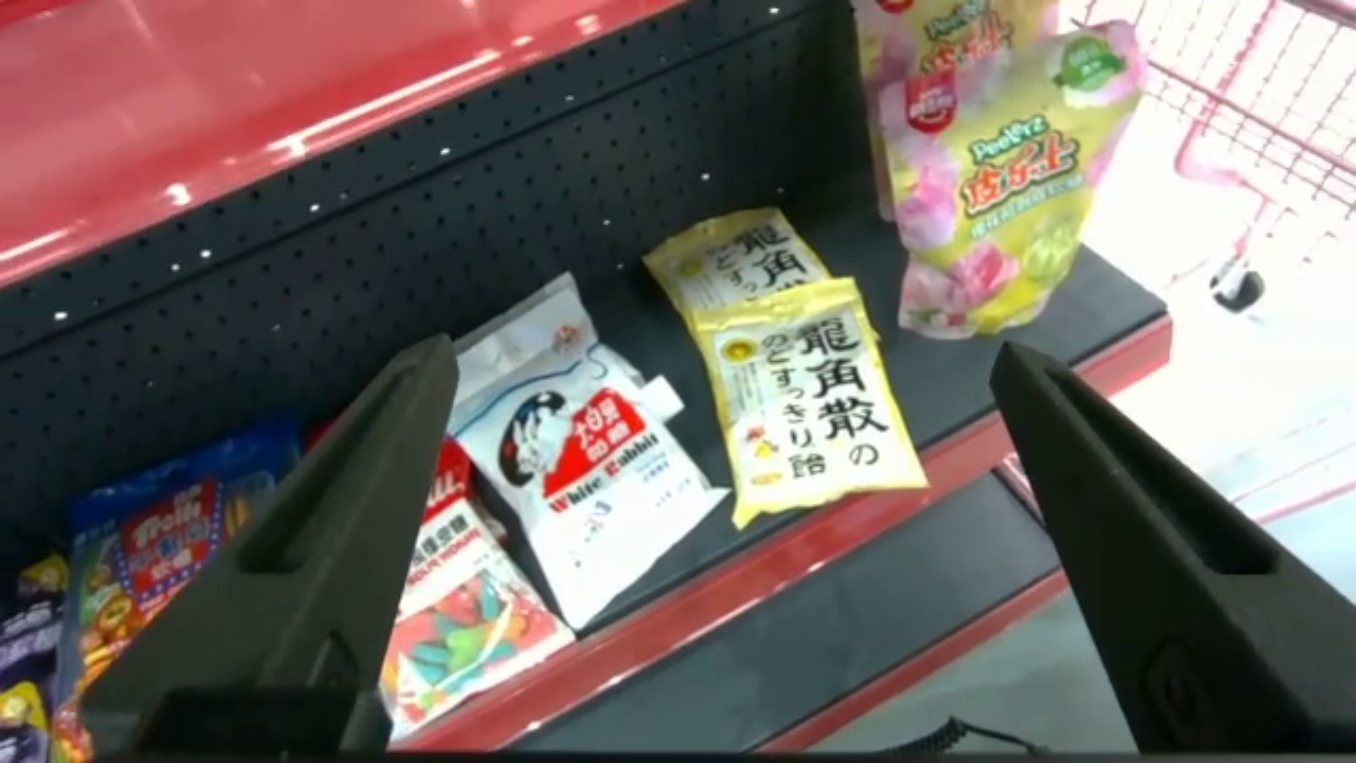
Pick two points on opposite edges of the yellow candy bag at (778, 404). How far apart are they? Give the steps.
True size ≈ 12.4 cm
Endpoints: (720, 418), (887, 380)
Apparent size = √((887 - 720)² + (418 - 380)²) = 171 px
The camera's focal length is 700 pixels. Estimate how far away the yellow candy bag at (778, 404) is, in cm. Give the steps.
Depth = focal length × true size / apparent size = 700 × 12.4 / 171 = 50.8 cm
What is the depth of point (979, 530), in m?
0.860
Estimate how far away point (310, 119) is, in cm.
13.4
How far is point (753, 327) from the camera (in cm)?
56.0
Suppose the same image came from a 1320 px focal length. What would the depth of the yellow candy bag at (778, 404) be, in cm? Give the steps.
Depth = focal length × true size / apparent size = 1320 × 12.4 / 171 = 95.7 cm
